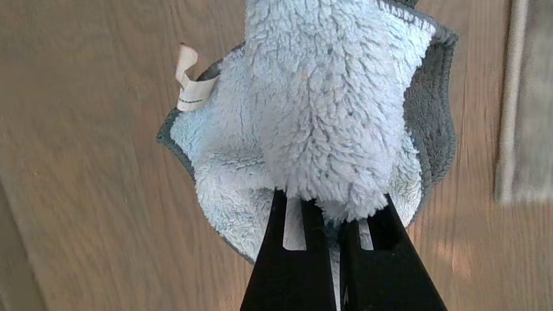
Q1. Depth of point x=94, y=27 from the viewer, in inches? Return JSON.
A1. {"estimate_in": 9.8}

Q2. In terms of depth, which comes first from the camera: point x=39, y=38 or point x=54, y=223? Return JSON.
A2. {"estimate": "point x=39, y=38"}

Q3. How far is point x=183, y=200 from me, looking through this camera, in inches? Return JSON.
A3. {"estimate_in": 11.4}

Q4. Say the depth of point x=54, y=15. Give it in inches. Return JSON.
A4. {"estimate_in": 9.8}

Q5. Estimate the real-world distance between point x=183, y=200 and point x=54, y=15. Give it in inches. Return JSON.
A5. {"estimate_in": 6.2}

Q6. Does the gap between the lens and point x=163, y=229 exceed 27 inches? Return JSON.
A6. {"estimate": false}

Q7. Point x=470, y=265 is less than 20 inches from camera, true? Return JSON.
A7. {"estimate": true}

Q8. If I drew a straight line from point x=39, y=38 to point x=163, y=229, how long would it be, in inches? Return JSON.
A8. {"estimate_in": 6.5}

